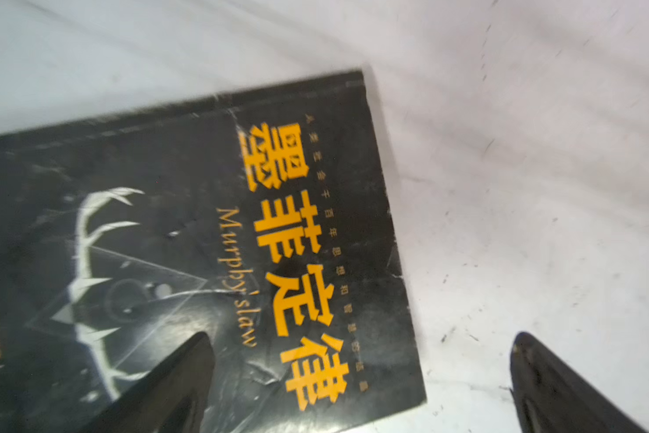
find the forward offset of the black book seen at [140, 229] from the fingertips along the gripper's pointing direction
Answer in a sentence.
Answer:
The black book seen at [140, 229] lies ahead of the gripper tips, along the gripper axis, by 4.0 cm.
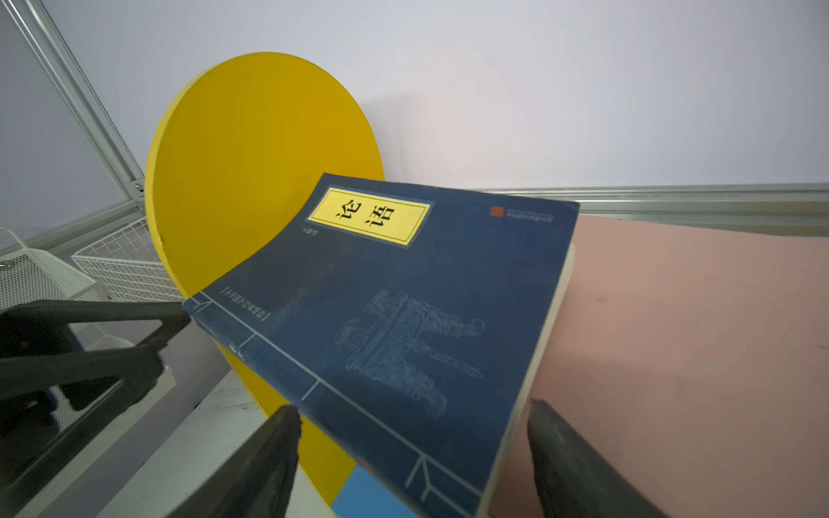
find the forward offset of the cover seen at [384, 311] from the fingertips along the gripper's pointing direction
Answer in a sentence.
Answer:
The cover seen at [384, 311] lies ahead of the gripper tips, along the gripper axis, by 4.4 cm.
